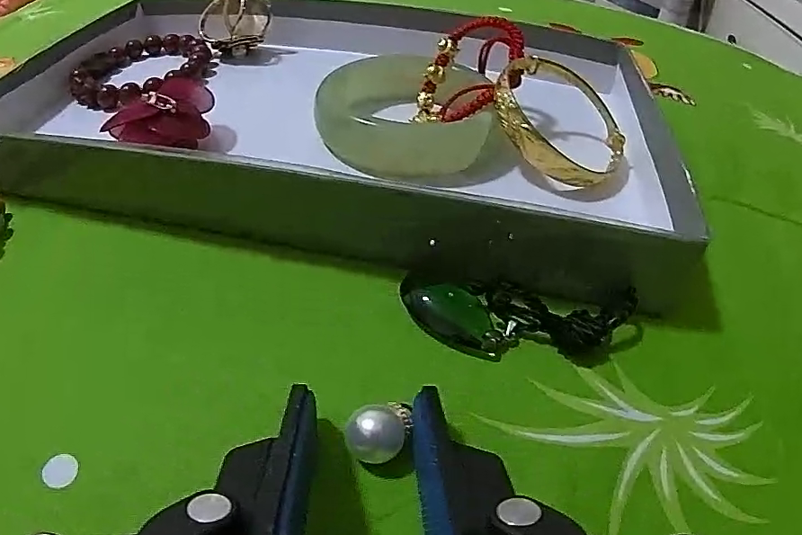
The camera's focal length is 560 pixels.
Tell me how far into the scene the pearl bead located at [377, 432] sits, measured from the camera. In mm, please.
119 millimetres

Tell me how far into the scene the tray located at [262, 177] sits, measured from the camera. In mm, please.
157 millimetres

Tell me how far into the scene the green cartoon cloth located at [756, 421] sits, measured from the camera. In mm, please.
129 millimetres

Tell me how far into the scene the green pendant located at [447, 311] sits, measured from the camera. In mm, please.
153 millimetres

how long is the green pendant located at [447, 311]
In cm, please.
2.9 centimetres

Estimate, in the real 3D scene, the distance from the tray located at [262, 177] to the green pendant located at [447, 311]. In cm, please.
6.5 centimetres

